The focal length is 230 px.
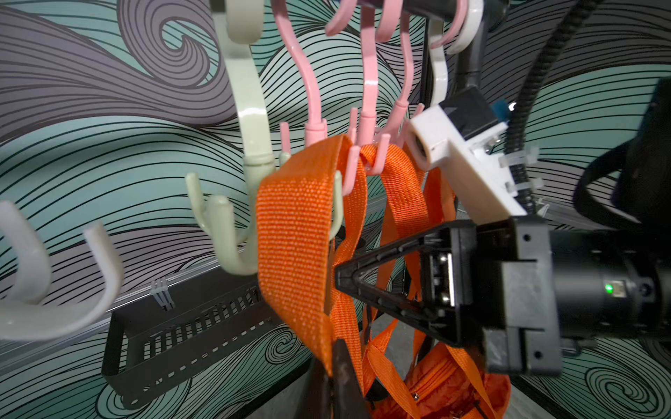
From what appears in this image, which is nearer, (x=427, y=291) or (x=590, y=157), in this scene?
(x=427, y=291)

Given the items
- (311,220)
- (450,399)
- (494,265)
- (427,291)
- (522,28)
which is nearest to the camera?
(311,220)

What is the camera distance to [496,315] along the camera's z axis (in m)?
0.110

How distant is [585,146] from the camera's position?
0.412 meters

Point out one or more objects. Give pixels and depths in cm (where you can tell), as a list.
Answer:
- pink hook (315, 116)
- green hook (252, 127): 10.2 cm

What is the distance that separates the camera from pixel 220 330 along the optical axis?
1.043 ft

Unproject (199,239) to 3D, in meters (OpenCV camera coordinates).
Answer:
(-0.238, 0.042, 0.424)

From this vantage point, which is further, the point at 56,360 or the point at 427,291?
the point at 56,360

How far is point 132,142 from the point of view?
33.1 centimetres

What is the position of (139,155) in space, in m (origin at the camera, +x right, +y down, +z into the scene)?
(-0.277, -0.079, 0.340)

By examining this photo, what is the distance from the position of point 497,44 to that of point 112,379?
2.585 feet

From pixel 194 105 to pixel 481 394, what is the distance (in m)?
0.520

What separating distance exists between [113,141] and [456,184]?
0.419 metres

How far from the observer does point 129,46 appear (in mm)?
299

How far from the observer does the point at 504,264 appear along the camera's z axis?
0.107m

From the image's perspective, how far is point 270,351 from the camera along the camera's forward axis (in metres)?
0.607

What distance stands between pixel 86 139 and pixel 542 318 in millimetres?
474

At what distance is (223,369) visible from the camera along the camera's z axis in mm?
541
